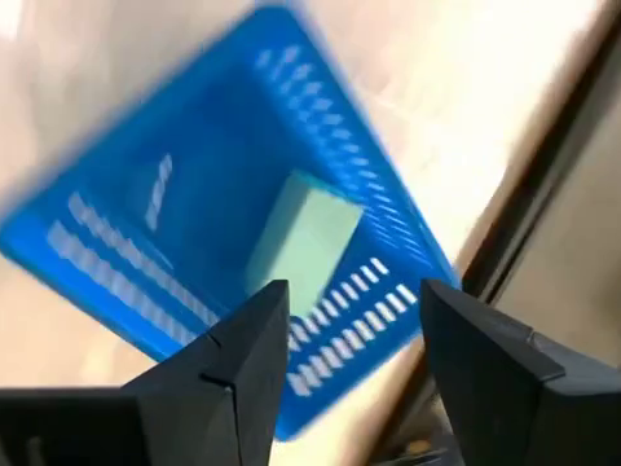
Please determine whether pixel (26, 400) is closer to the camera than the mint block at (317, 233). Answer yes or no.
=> yes
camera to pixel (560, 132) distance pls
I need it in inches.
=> 10.5 inches
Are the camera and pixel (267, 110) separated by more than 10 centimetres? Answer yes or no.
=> yes
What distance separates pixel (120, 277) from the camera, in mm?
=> 167 millimetres
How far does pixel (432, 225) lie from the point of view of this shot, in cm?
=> 26.9 centimetres
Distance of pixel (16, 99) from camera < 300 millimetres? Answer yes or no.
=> yes
